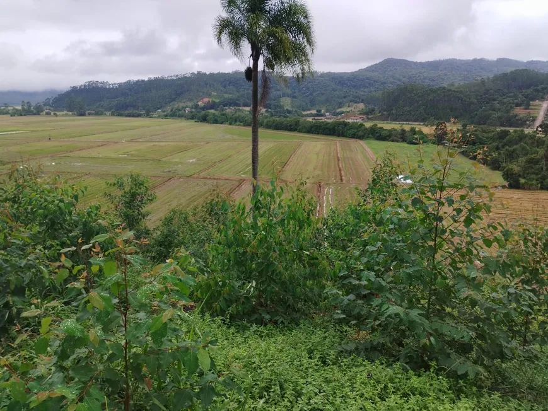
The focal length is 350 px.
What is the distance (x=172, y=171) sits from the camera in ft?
140

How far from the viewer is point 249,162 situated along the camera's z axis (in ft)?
156

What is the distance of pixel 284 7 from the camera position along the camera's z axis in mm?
11852

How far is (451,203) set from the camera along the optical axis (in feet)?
10.7

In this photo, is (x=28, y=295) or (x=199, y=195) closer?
(x=28, y=295)

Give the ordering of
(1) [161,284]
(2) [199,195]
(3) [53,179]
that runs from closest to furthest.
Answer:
(1) [161,284]
(3) [53,179]
(2) [199,195]

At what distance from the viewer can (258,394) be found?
9.68 feet

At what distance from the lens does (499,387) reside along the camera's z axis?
3439mm

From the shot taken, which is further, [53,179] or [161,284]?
[53,179]

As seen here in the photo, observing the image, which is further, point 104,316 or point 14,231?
point 14,231

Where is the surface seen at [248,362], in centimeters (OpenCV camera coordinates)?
(-24, 150, 332)

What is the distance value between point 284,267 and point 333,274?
0.64 m

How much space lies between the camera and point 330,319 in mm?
4840

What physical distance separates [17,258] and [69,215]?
271 cm

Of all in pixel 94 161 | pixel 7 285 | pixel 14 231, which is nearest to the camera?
pixel 7 285

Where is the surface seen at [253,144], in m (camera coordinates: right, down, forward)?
(-0.78, -2.38, 13.45)

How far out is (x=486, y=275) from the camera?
3285 millimetres

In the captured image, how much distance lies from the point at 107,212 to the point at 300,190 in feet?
23.2

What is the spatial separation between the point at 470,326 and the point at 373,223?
189cm

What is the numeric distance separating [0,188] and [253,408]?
7.24m

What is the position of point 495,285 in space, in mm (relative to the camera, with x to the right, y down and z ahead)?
(2337, 842, 3670)

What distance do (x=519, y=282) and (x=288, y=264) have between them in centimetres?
256

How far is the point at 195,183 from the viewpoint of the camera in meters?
36.9
